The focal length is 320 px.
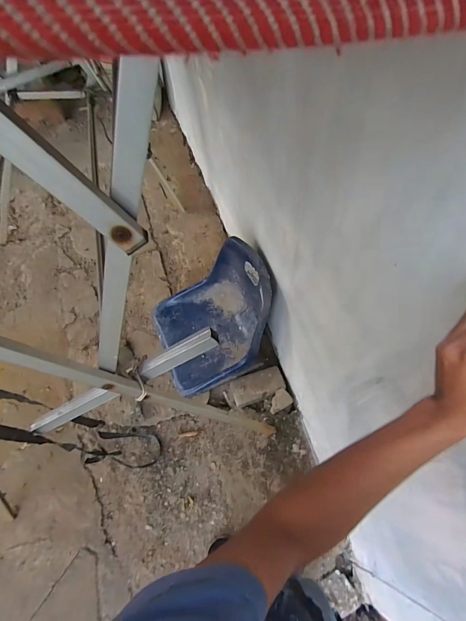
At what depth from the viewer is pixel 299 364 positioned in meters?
1.157

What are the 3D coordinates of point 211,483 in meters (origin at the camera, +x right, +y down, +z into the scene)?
(-0.084, 0.687, 1.245)

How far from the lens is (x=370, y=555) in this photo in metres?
0.949

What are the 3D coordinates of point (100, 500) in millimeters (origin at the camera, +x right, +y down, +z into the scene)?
(-510, 740, 1235)

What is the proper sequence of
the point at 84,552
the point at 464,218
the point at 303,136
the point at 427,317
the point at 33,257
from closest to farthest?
the point at 464,218, the point at 427,317, the point at 303,136, the point at 84,552, the point at 33,257

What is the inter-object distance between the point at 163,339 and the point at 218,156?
842 mm

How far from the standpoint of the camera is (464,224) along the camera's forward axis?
0.332 meters

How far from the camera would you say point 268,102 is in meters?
0.730

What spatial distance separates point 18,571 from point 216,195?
5.900ft

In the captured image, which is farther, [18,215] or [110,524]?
[18,215]

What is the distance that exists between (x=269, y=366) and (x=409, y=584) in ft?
2.707

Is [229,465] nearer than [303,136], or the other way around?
[303,136]

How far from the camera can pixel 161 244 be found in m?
1.787

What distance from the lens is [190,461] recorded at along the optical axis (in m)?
1.280

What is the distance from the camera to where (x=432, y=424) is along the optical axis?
12.03 inches

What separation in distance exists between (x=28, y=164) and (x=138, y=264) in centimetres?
144.0

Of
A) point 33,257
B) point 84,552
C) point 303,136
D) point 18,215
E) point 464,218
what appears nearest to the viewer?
point 464,218

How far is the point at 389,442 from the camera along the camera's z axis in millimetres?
317

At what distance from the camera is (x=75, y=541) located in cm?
117.1

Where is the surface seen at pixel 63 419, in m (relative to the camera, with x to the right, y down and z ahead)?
(-0.432, 0.281, 0.834)

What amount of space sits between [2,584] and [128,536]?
16.63 inches

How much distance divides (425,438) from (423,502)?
1.263ft
